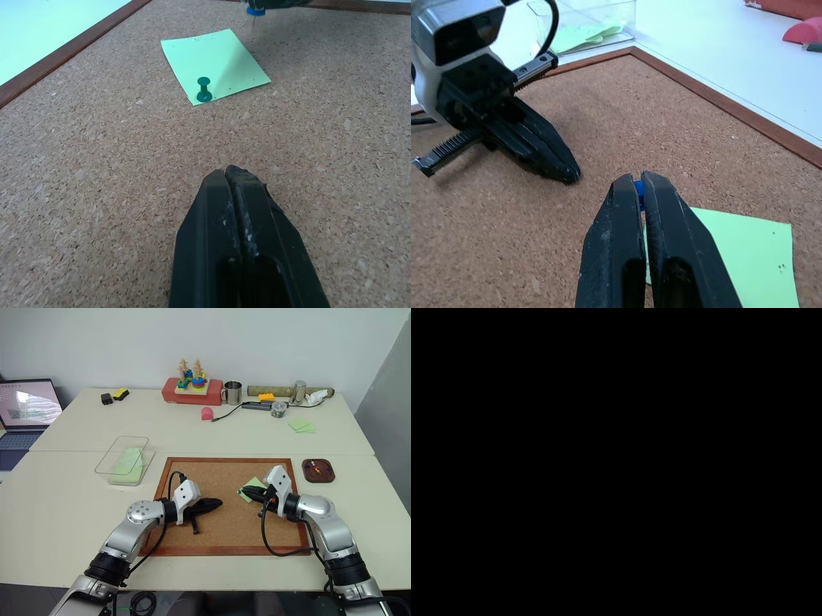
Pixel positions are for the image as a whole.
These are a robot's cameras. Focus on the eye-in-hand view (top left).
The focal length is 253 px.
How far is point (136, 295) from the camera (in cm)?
8.2
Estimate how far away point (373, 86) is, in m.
0.14
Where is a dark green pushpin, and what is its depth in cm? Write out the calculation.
Pixel: (203, 89)
Edges: (204, 77), (204, 102)
Apparent span = 102 - 77 = 25 px
Physical span ~ 1.4 cm
Distance = focal length * physical span / apparent span = 253 * 1.4 / 25 = 14.2 cm
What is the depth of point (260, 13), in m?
0.21
